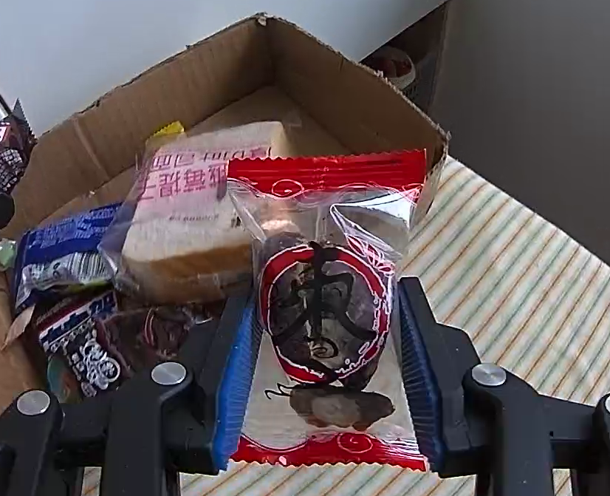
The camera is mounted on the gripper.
Can you tell how far the surface at (x=56, y=230) is from the camera in centimetres?
=> about 24 cm
From this vantage point, how far off is the surface at (x=440, y=463) in centimetres?
=> about 7 cm
From the surface at (x=56, y=230), how far is the surface at (x=400, y=406) in centimetres?
=> about 22 cm
Do you think the surface at (x=234, y=421) or the surface at (x=343, y=355) is closer to the camera?
=> the surface at (x=234, y=421)
What's the distance from my viewpoint to the surface at (x=400, y=406) in centimetres?
=> about 11 cm
From the camera, how far is the surface at (x=453, y=265) in centimetres?
=> about 25 cm
In this picture, how far from the camera is the surface at (x=329, y=7) in centimetres?
=> about 41 cm
